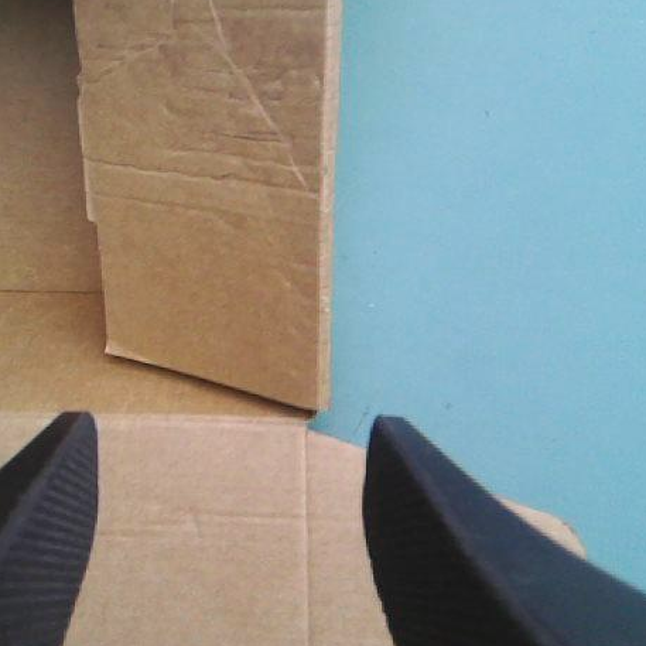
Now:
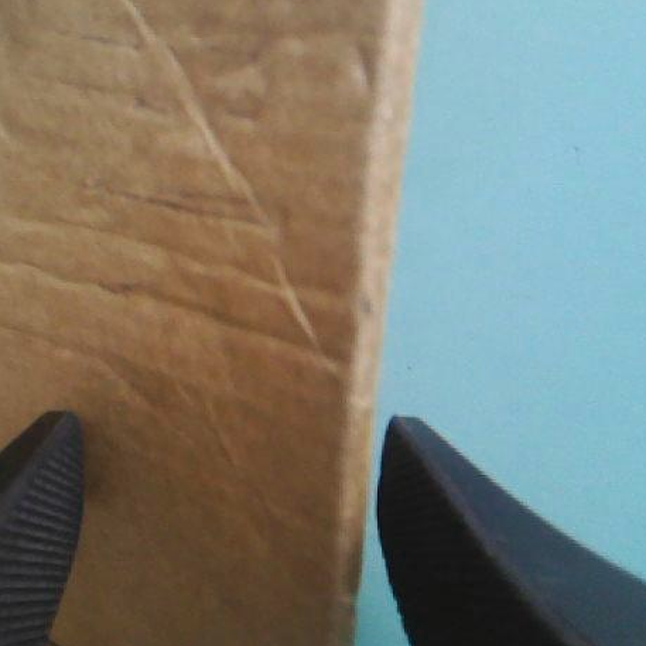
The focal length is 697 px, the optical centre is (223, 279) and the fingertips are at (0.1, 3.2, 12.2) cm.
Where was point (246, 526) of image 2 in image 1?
[280, 276]
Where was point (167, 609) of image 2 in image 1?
[243, 331]
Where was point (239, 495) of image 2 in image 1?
[276, 262]
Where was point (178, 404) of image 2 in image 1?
[248, 226]
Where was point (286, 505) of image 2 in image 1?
[297, 261]
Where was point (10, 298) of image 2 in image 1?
[164, 189]
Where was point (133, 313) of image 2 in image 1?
[226, 187]
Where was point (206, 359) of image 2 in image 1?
[260, 203]
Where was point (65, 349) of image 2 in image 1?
[192, 210]
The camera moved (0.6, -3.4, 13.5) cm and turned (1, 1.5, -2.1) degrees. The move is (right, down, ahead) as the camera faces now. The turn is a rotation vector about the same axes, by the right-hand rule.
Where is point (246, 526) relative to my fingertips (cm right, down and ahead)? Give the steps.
In image 1: (280, 276)
Lens distortion: small
With the camera's turn undone = (280, 276) rotated by (-1, -1.5, 2.1) degrees = (262, 290)
Disparity in y = 290 - 526 = -236 px
Pixels from centre = 290 - 279 = 11 px
Depth = (focal length * move down - pixels from centre * move ahead) / disparity = (697 * (-3.4) - 11 * 13.5) / (-236) = (-2369.8 - 148.5) / (-236) = -2518.3 / (-236) = 10.7 cm
Right of the camera = (x - centre x) * depth / focal length = (246 - 223) * 10.7 / 697 = 0.4 cm
Down from the camera = (y - centre y) * depth / focal length = (526 - 279) * 10.7 / 697 = 3.8 cm
Offset = (right, down, depth) - fingertips = (0.4, 3.8, 10.7) - (0.1, 3.2, 12.2) = (0.3, 0.6, -1.5) cm
Is that point where the fingertips would close? yes
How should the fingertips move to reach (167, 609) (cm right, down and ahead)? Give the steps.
In image 1: (243, 331)
Lens distortion: small
With the camera's turn undone = (243, 331) rotated by (-1, -1.5, 2.1) degrees = (223, 344)
Disparity in y = 344 - 609 = -265 px
Pixels from centre = 344 - 279 = 65 px
Depth = (focal length * move down - pixels from centre * move ahead) / disparity = (697 * (-3.4) - 65 * 13.5) / (-265) = (-2369.8 - 877.5) / (-265) = -3247.3 / (-265) = 12.3 cm
Right of the camera = (x - centre x) * depth / focal length = (167 - 223) * 12.3 / 697 = -1.0 cm
Down from the camera = (y - centre y) * depth / focal length = (609 - 279) * 12.3 / 697 = 5.8 cm
Offset = (right, down, depth) - fingertips = (-1.0, 5.8, 12.3) - (0.1, 3.2, 12.2) = (-1.1, 2.6, 0.1) cm
Is that point where the fingertips would close? no
